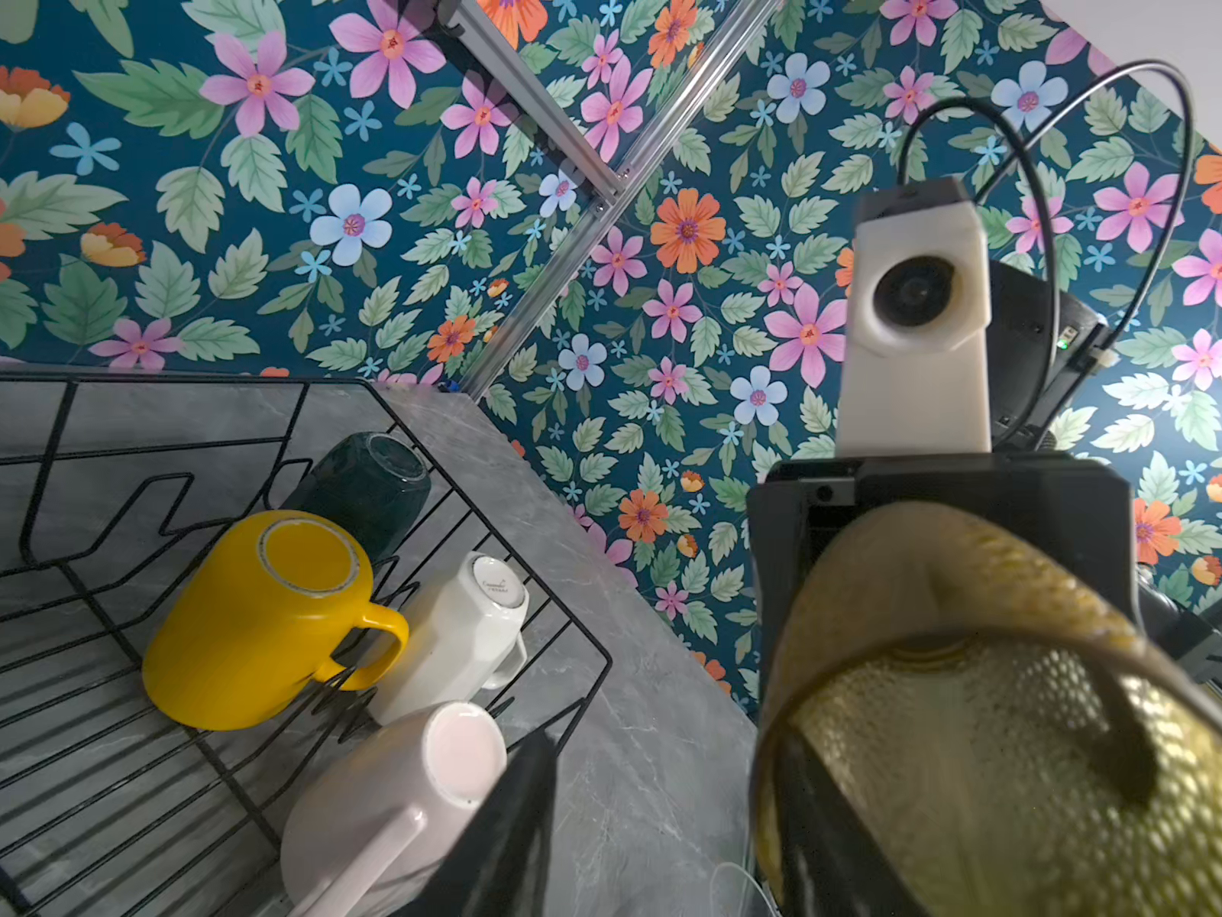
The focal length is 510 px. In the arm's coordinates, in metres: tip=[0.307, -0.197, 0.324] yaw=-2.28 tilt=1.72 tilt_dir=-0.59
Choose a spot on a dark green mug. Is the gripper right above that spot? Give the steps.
Dark green mug: at (366, 485)
Where the gripper would land: below the picture
Error right in the picture ≈ -0.137 m
Error up in the picture ≈ 0.258 m
Picture right, in the arm's axes = (cos(yaw), sin(yaw)) = (cos(-2.28), sin(-2.28)) = (-0.651, -0.759)
Picture up, in the arm's axes = (-sin(yaw), cos(yaw)) = (0.759, -0.651)
Move = error right · picture right + error up · picture up = -0.137 · (-0.651, -0.759) + 0.258 · (0.759, -0.651) = (0.285, -0.064) m
Target = tip + move = (0.307, -0.197) + (0.285, -0.064) = (0.592, -0.261) m
Distance to move = √(0.285² + (-0.064)²) = 0.292 m
Lined up (within 0.02 m)? 0.292 ≥ 0.02, so no
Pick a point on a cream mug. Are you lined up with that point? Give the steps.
Cream mug: at (382, 816)
Where the gripper would land: below the picture
Error right in the picture ≈ -0.013 m
Error up in the picture ≈ 0.114 m
Picture right, in the arm's axes = (cos(yaw), sin(yaw)) = (cos(-2.28), sin(-2.28)) = (-0.651, -0.759)
Picture up, in the arm's axes = (-sin(yaw), cos(yaw)) = (0.759, -0.651)
Move = error right · picture right + error up · picture up = -0.013 · (-0.651, -0.759) + 0.114 · (0.759, -0.651) = (0.095, -0.064) m
Target = tip + move = (0.307, -0.197) + (0.095, -0.064) = (0.402, -0.261) m
Distance to move = √(0.095² + (-0.064)²) = 0.115 m
Lined up (within 0.02 m)? 0.115 ≥ 0.02, so no
